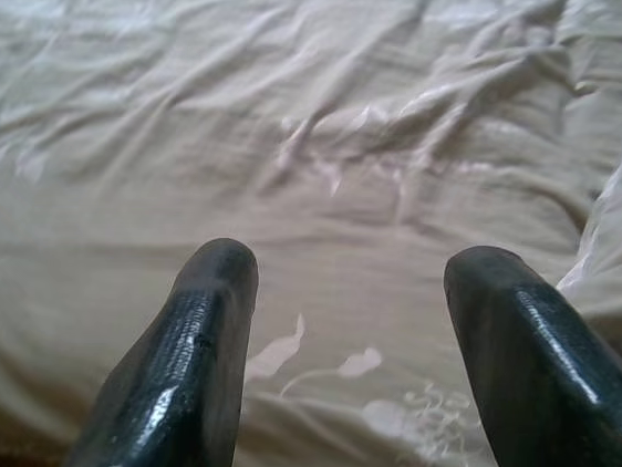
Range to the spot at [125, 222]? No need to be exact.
388 mm

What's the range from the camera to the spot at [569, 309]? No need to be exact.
69 mm

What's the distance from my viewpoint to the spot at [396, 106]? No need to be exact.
423 mm

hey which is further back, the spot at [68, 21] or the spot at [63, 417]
the spot at [68, 21]

